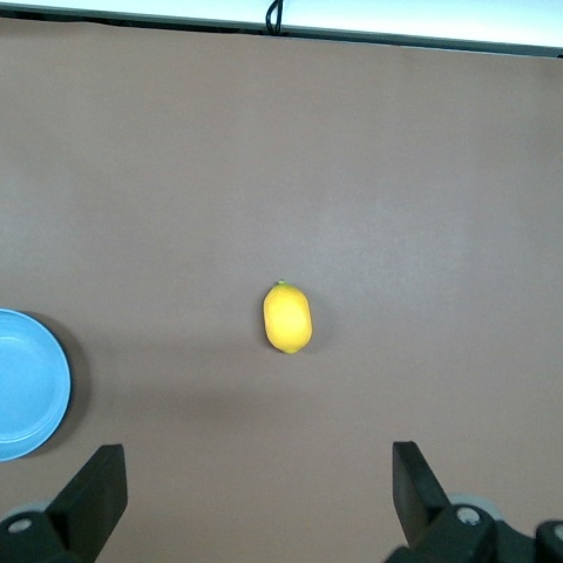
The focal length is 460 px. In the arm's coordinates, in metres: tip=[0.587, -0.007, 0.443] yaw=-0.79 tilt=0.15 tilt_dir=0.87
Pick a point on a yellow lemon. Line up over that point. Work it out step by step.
Yellow lemon: pixel (289, 327)
Where the gripper would land: (283, 342)
Gap right in the image ~ 0.007 m
Gap up in the image ~ 0.018 m
Image right, in the arm's axes = (cos(yaw), sin(yaw)) = (cos(-0.79), sin(-0.79)) = (0.704, -0.710)
Image up, in the arm's axes = (-sin(yaw), cos(yaw)) = (0.710, 0.704)
Move = gap right * image right + gap up * image up = 0.007 * (0.704, -0.710) + 0.018 * (0.710, 0.704) = (0.018, 0.008) m
Goal = tip + move = (0.587, -0.007) + (0.018, 0.008) = (0.605, 0.001) m
Distance to move = sqrt(0.018**2 + 0.008**2) = 0.01970 m
Lined up to begin with (within 0.02 m)? 0.01970 < 0.02, so yes
